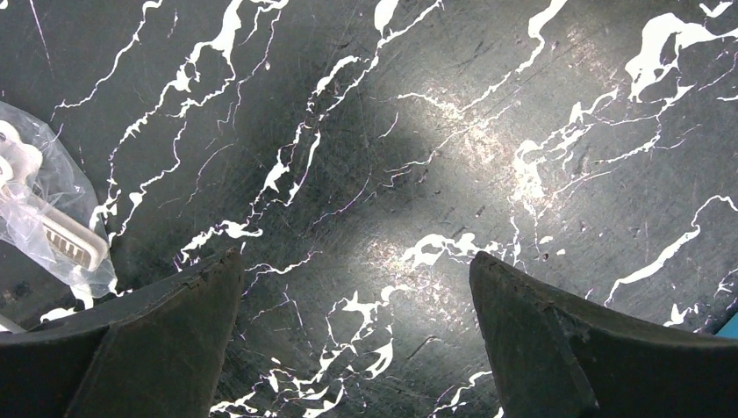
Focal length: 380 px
Input: If I'm looking through this camera, how far away is the surface at (133, 138)? A rough figure will do.
Output: 8 inches
Input: Give me the depth of the surface at (62, 326). A rough figure will do.
Output: 3 inches
Input: Check whether the distance from the camera to the surface at (344, 216) exceeds 6 inches.
Output: yes
Input: How far does the camera sit from the surface at (420, 124)? A rough figure will do.
Output: 8 inches
Input: Work out how far the surface at (17, 287) is from the camera's viewpoint. A rough figure will do.
Output: 9 inches
Input: Range to the surface at (578, 318)? A rough figure will do.
Output: 3 inches
Input: Give me the depth of the surface at (447, 219). A rough figure will do.
Output: 8 inches
Input: The surface at (447, 219) to the surface at (344, 216), how far? A rough figure will do.
Output: 2 inches
